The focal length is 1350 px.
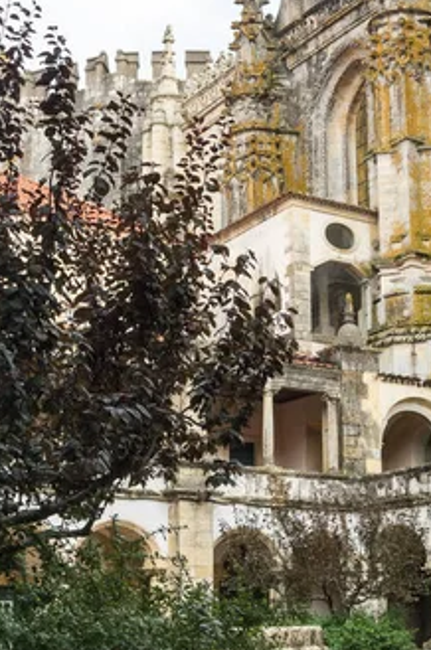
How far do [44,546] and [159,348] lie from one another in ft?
4.17

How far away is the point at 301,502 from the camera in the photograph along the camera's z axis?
28436 mm

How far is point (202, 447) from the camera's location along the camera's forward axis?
8565mm

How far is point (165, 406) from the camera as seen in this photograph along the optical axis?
7775mm

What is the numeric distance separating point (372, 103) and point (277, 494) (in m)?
12.6

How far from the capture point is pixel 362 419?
30.8 meters

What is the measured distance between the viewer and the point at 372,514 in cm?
2846

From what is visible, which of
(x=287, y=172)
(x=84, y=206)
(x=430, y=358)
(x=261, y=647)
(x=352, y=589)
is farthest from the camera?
(x=287, y=172)

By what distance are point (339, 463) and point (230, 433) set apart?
884 inches

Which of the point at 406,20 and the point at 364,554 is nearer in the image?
the point at 364,554

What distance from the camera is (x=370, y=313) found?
35.0 m

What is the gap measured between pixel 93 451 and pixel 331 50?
34.3 meters

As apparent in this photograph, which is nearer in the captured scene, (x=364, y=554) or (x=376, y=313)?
(x=364, y=554)

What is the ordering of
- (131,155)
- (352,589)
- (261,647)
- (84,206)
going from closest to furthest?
1. (261,647)
2. (84,206)
3. (352,589)
4. (131,155)

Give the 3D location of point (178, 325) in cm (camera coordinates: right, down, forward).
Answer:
(-21, 0, 779)

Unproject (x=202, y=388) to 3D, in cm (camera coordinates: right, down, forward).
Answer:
(-8, 38, 821)

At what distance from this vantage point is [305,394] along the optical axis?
1274 inches

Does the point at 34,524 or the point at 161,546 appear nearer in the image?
the point at 34,524

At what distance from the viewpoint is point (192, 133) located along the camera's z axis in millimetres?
9194

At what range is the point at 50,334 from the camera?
21.7 feet

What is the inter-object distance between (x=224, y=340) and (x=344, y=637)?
1339 centimetres

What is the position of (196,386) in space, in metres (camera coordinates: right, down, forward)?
(-0.11, 0.37, 8.25)

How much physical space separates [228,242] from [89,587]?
31883 mm
